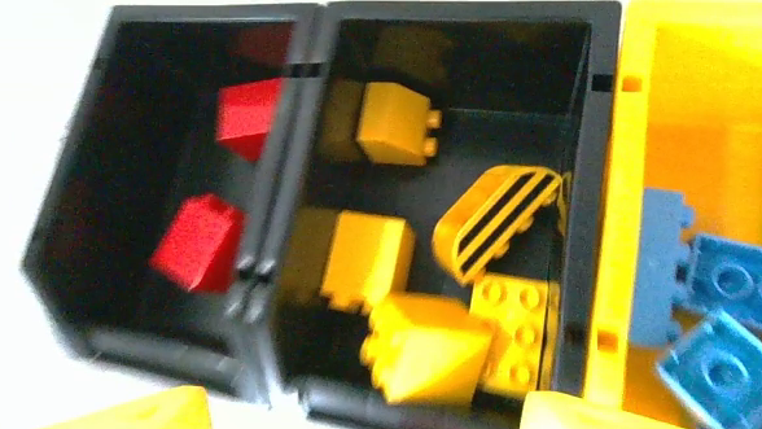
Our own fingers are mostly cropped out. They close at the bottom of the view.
What is the current distance between the fingertips and the blue brick at pixel (731, 274)? Answer in a sentence.
It's 18.1 cm.
Measured only along the gripper's pointing direction, how far away from the fingertips is the yellow lego at pixel (371, 253)? Tell me briefly.
Roughly 13.4 cm ahead of the tips.
How far apart are the fingertips and the red lego at pixel (196, 254)? Answer in a sentence.
I estimate 18.3 cm.
